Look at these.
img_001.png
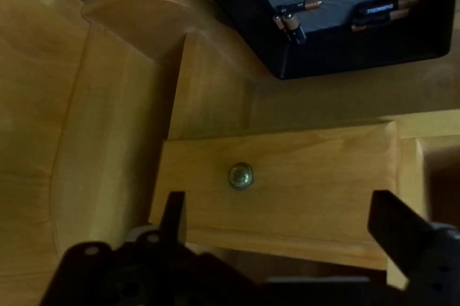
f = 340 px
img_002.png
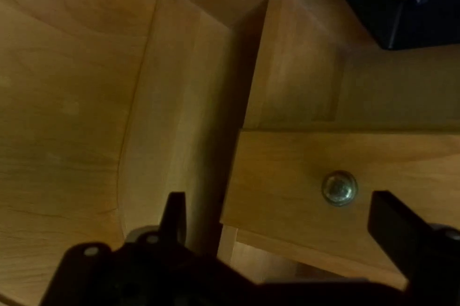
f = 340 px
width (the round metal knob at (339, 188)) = 0.020 m
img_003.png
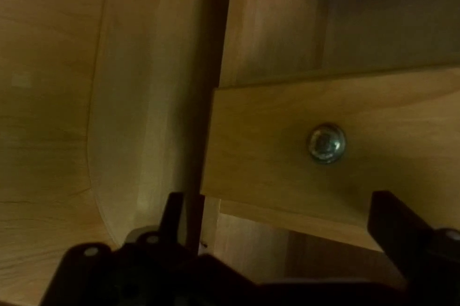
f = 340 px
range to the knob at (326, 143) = 0.175 m
